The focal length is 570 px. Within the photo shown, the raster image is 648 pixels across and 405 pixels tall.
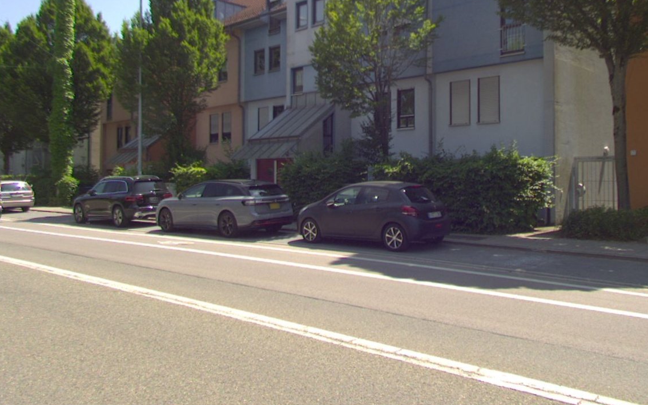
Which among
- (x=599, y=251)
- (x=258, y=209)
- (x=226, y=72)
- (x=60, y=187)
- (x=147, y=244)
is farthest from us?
(x=60, y=187)

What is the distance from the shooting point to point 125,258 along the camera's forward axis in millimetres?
10959

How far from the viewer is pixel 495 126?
726 inches

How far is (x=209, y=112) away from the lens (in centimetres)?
3039

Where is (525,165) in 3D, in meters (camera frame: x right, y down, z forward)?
(5.23, -0.92, 14.47)

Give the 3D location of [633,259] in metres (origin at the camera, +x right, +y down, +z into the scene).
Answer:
(5.80, 1.03, 10.47)

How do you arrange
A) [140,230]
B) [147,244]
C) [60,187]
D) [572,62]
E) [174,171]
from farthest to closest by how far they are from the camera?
1. [60,187]
2. [174,171]
3. [140,230]
4. [572,62]
5. [147,244]

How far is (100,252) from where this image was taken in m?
11.8

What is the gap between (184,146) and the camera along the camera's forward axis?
82.9 feet

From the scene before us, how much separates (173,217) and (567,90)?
12821mm

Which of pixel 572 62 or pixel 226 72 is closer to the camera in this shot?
pixel 572 62

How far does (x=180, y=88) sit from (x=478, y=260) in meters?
17.9

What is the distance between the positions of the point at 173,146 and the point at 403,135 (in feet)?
34.5

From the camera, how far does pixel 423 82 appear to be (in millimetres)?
20463

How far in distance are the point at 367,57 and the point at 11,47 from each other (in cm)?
2326

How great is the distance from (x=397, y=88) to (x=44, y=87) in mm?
20506

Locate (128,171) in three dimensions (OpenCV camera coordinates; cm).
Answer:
(-1039, -163, 3102)

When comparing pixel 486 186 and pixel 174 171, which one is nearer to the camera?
pixel 486 186

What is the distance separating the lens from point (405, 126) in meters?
21.7

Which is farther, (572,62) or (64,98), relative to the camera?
(64,98)

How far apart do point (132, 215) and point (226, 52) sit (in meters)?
12.5

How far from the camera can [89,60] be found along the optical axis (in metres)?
31.9

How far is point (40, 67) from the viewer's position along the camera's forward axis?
31.3 meters
